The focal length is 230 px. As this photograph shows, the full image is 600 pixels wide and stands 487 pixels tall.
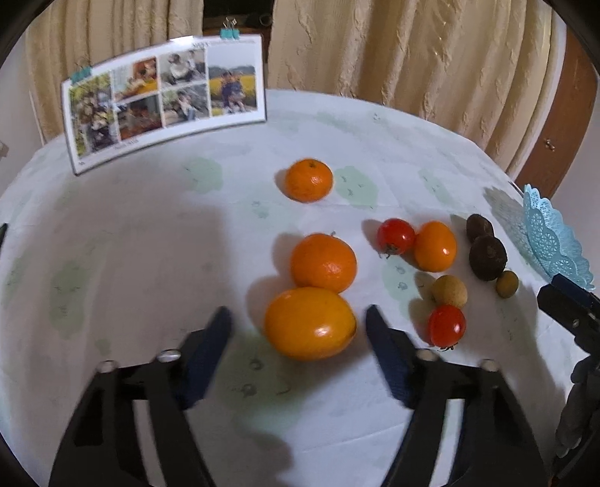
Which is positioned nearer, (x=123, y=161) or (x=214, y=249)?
(x=214, y=249)

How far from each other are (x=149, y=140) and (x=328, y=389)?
32.8 centimetres

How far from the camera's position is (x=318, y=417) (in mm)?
94

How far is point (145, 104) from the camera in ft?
0.69

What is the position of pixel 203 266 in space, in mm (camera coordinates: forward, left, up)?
(144, 64, -15)

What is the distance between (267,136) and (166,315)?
243 mm

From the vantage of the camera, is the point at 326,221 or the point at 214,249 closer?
the point at 214,249

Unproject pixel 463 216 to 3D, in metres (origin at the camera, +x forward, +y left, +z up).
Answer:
(0.227, -0.195, 0.034)

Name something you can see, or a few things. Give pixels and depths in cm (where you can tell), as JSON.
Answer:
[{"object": "photo calendar", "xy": [163, 99], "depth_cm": 21.9}, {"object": "smaller mandarin", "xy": [309, 180], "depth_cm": 17.9}, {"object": "tan round fruit", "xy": [449, 291], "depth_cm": 13.2}, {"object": "wooden door", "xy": [557, 123]}, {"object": "large orange fruit", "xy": [310, 322], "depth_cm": 9.7}]

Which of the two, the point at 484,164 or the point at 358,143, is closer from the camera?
the point at 358,143

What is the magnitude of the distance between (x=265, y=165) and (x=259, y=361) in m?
0.19

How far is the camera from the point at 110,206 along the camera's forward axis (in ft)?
0.55

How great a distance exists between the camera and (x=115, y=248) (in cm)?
14.0

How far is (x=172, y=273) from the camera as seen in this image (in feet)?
0.45

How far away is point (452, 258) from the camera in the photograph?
14.9cm

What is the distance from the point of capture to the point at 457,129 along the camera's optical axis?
65.8cm

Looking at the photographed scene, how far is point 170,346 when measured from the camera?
0.11m

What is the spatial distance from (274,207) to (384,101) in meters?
0.58
